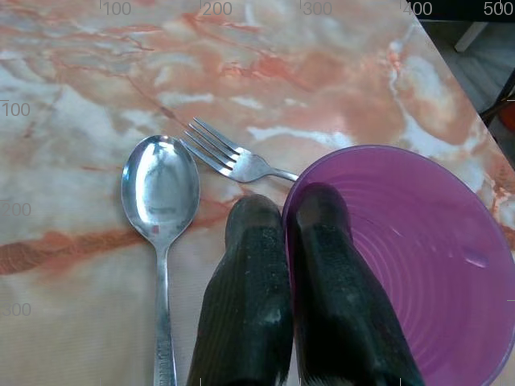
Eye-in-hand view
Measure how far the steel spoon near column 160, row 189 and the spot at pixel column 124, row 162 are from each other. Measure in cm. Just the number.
4.1
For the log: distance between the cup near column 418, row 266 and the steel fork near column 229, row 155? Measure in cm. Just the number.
12.4
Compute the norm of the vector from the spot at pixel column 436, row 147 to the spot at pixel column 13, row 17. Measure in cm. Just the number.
33.0
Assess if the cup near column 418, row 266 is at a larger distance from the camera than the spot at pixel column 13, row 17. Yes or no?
No
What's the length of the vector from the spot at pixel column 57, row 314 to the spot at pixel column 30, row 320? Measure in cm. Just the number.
1.1
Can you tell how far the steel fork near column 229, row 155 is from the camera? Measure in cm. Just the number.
20.4
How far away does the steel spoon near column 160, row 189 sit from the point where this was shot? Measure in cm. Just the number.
17.0
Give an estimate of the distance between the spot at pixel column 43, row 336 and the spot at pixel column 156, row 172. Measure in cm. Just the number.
9.1
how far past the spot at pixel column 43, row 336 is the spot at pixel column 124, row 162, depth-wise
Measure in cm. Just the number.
4.9
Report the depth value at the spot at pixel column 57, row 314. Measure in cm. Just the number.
14.9
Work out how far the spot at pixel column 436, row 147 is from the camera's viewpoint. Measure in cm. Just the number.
24.2
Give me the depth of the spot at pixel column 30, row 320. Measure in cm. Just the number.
14.6
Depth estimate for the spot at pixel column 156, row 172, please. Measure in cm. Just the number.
17.1
